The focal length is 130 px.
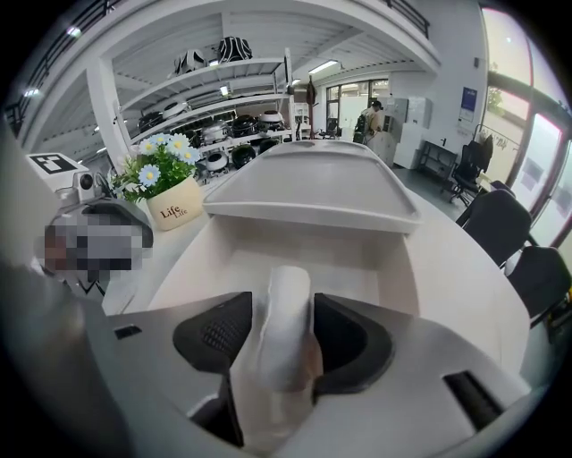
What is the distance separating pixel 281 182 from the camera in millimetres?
133

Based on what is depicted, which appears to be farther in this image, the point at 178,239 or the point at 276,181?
the point at 178,239

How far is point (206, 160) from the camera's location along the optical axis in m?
1.422

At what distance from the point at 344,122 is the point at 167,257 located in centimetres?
612.2

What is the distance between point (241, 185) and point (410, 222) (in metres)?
0.155

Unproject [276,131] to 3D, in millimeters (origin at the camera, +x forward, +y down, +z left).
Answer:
(1425, -1163, 101)

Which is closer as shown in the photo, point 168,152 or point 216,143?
point 168,152

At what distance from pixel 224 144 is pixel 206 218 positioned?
155.0cm

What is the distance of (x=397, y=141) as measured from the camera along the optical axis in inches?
91.61

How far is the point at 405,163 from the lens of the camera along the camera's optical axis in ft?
7.666

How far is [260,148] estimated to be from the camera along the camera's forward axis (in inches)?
66.87

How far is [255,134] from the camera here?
1.411m

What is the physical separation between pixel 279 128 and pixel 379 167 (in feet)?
5.639

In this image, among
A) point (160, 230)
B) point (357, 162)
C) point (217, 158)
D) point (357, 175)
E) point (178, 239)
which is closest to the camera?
point (357, 175)

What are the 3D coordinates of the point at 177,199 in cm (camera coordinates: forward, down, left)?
(21.8, -5.3, 20.7)

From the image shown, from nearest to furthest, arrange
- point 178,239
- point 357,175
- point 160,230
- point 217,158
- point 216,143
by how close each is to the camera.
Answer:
1. point 357,175
2. point 178,239
3. point 160,230
4. point 216,143
5. point 217,158

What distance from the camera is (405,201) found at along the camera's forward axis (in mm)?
91

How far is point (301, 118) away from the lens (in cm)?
546.5

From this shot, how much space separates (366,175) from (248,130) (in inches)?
68.00

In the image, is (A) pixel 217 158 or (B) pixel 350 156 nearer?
(B) pixel 350 156

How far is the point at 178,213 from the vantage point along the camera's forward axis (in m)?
0.228

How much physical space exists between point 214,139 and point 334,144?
1.639 metres

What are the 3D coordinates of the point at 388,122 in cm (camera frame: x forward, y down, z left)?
(228.3, -251.7, -248.5)
